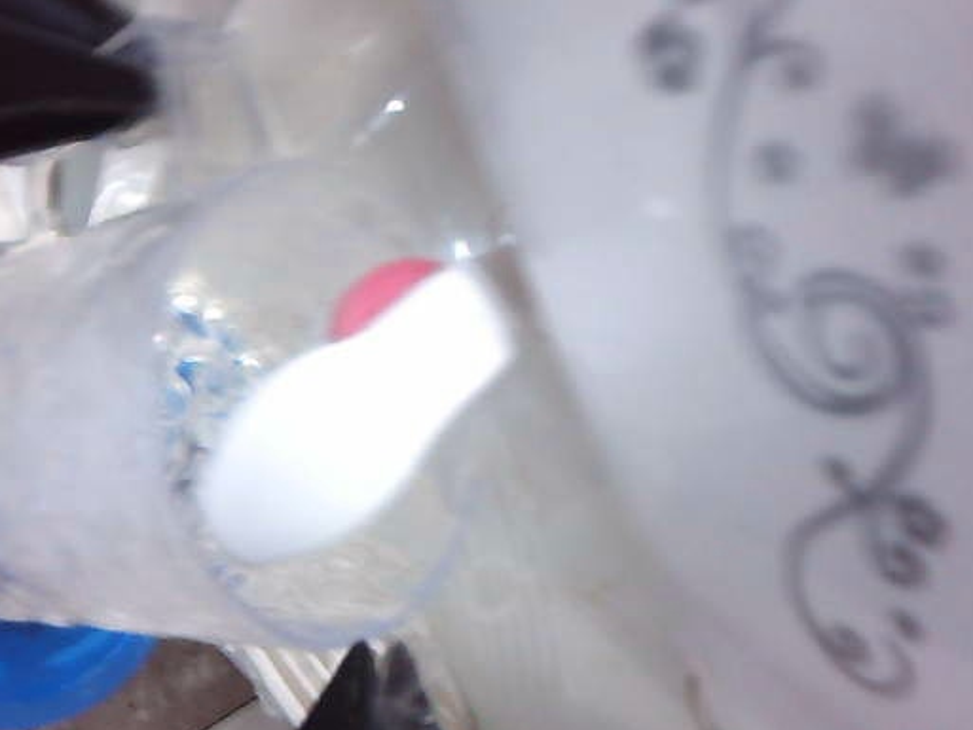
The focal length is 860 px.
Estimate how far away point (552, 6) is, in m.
0.081
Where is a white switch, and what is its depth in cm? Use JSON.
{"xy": [355, 414], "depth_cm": 10.3}
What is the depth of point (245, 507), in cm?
9.8
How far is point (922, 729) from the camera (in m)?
0.077
